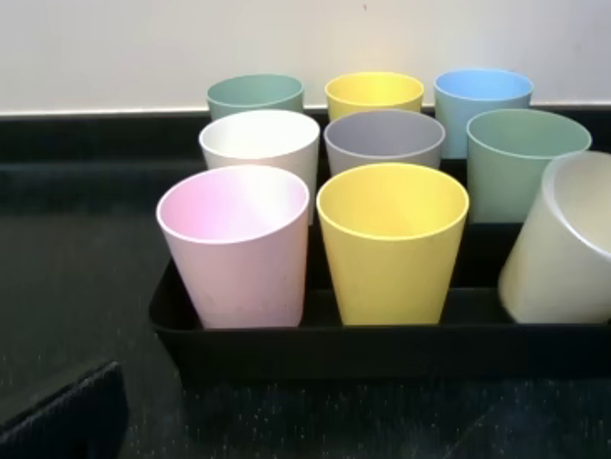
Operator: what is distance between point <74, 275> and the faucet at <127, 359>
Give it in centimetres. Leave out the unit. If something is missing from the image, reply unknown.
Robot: unknown
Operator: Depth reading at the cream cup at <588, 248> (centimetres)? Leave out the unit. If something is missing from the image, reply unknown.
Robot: 23
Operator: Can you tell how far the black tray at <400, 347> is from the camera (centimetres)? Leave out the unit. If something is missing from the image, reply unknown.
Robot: 27
